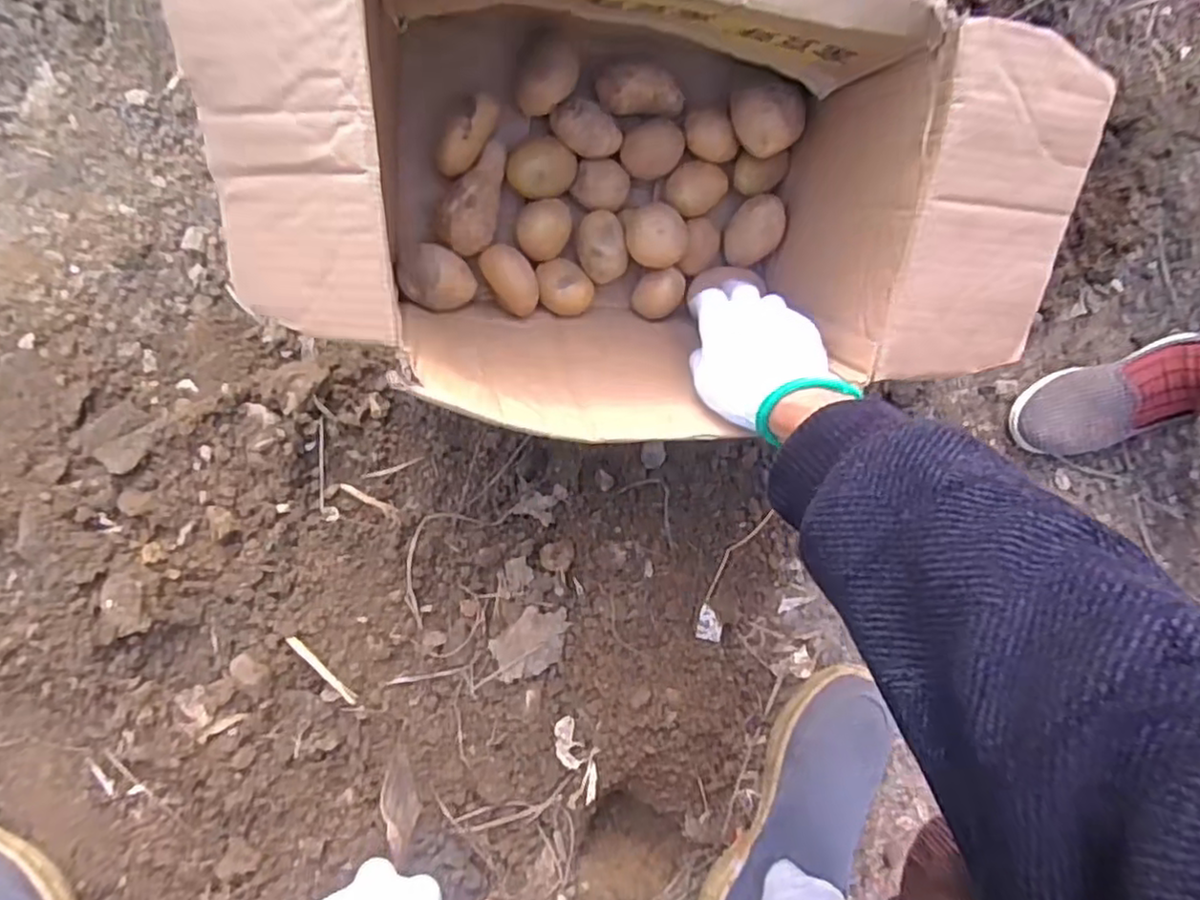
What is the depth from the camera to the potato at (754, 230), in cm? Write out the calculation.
Edges: (779, 198), (729, 265)
Physical size across the view ≈ 7.5 cm
Size in the image = √((779 - 729)² + (265 - 198)²) = 84 px
Focal length ≈ 680 px
Distance from the camera = focal length × physical size / size in the image = 680 × 7.5 / 84 = 60.7 cm
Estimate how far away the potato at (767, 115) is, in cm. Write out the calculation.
Edges: (766, 81), (766, 159)
Physical size across the view ≈ 6.4 cm
Size in the image = 159 - 81 = 78 px
Distance from the camera = focal length × physical size / size in the image = 680 × 6.4 / 78 = 55.8 cm
